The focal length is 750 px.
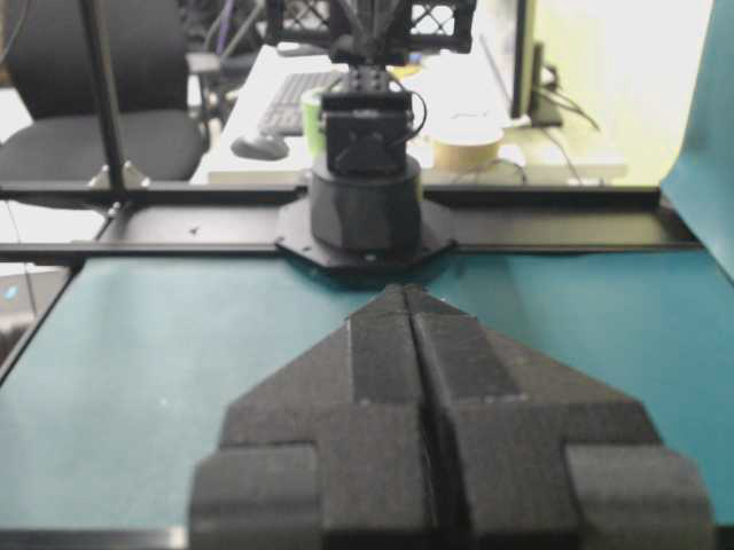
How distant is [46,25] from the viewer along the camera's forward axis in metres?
1.732

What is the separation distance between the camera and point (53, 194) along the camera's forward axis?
812mm

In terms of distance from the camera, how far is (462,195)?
0.770 meters

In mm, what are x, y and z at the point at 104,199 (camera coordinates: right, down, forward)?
(-281, -94, 810)

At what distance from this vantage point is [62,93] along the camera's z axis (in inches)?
71.30

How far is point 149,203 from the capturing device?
2.637 ft

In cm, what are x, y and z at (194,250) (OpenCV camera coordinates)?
(-15.6, -3.3, 68.9)

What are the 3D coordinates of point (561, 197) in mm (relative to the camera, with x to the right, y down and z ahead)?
(203, -91, 765)

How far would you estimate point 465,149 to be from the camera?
0.913 m

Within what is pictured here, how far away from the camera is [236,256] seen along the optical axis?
0.685 m

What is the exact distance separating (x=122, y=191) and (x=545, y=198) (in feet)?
1.469

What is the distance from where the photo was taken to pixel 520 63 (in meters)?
1.074

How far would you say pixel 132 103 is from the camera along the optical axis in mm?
1818
